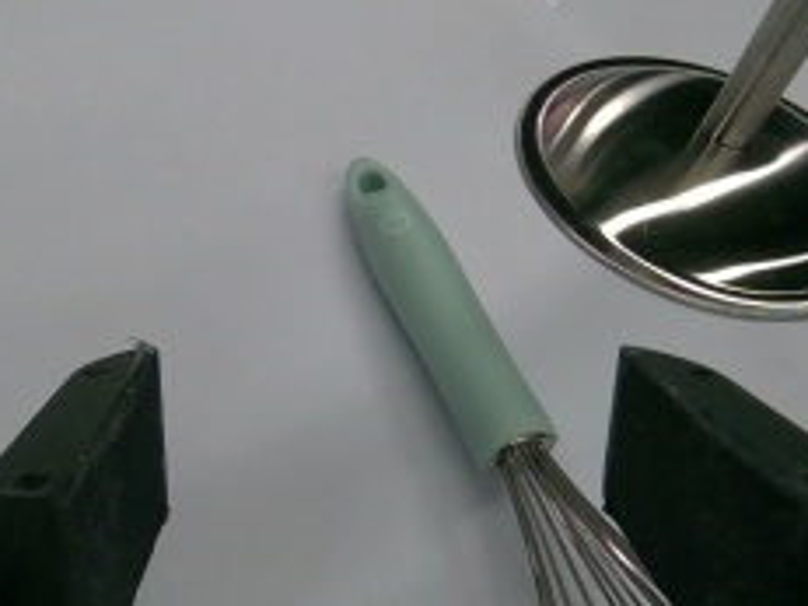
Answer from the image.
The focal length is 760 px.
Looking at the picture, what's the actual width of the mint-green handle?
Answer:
2.2 centimeters
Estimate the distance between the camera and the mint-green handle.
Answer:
19.7 centimeters
